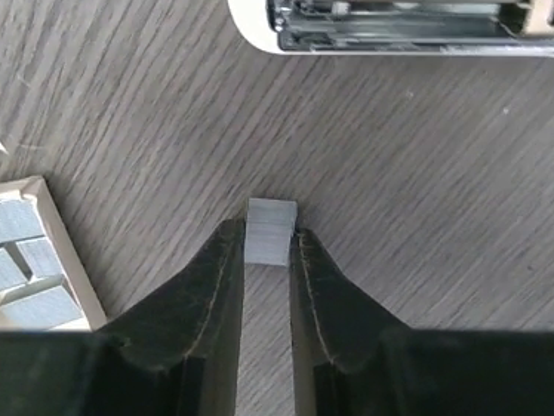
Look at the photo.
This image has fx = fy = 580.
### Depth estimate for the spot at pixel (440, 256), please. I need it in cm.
~15.9 cm

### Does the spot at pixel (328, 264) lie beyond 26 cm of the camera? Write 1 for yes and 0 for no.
0

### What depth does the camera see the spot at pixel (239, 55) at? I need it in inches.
~5.1 in

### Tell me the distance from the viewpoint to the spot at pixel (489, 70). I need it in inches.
~5.1 in

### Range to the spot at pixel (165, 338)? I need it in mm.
~77 mm

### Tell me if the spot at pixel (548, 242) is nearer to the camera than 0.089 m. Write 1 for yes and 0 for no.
0

